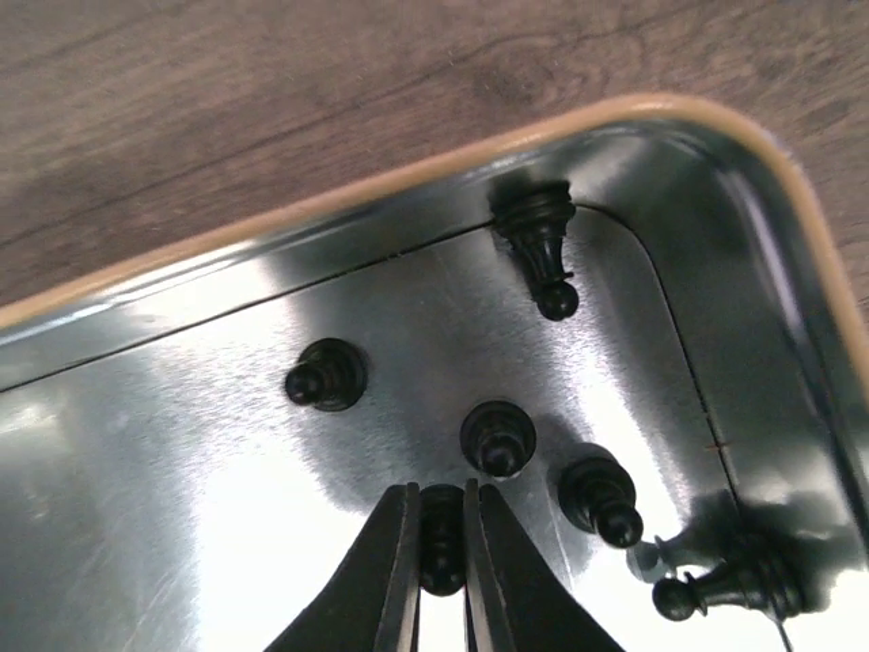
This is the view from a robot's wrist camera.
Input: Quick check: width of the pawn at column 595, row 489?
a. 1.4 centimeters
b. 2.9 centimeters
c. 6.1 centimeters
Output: a.
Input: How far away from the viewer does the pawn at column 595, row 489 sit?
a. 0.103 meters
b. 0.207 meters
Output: a.
